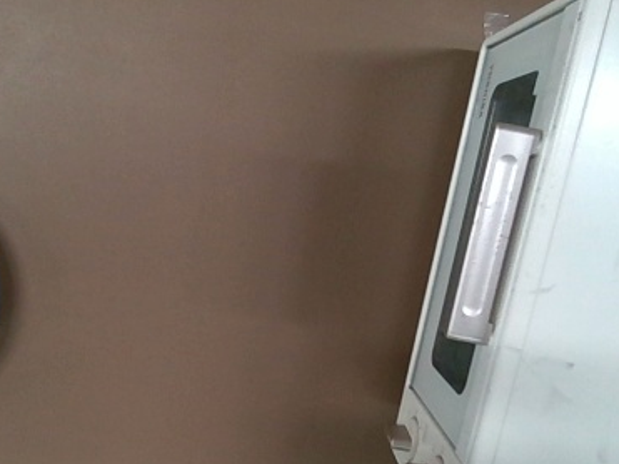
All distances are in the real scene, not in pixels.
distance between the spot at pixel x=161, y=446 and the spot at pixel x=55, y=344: 13.9 cm
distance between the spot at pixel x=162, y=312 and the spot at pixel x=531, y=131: 34.7 cm
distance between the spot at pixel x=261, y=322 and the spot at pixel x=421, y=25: 29.4 cm
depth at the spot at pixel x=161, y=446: 59.1 cm
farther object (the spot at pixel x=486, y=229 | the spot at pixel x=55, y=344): The spot at pixel x=55, y=344
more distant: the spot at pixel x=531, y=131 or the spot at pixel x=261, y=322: The spot at pixel x=261, y=322
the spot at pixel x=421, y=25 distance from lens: 57.8 cm
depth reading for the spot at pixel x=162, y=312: 58.0 cm
